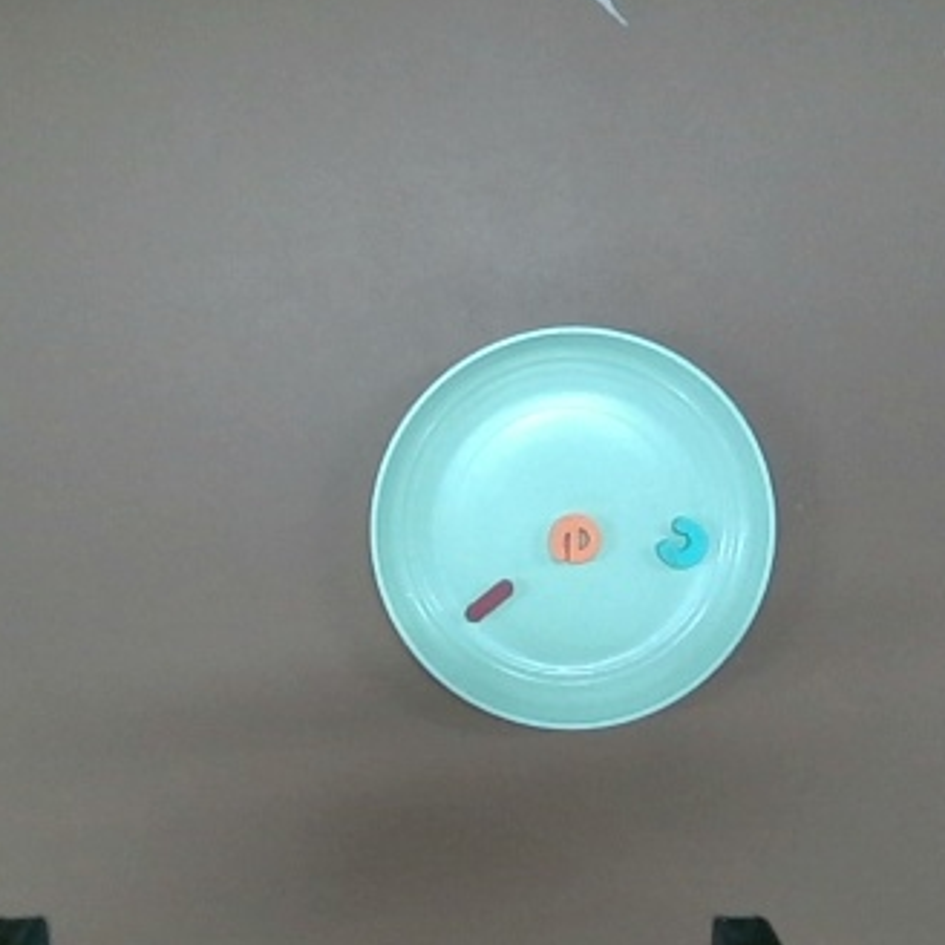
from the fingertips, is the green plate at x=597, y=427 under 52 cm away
Yep
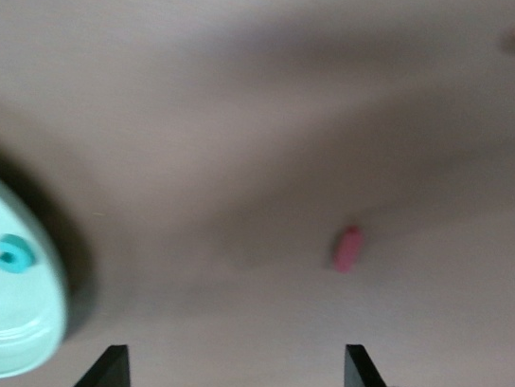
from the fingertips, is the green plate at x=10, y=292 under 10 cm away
Nope
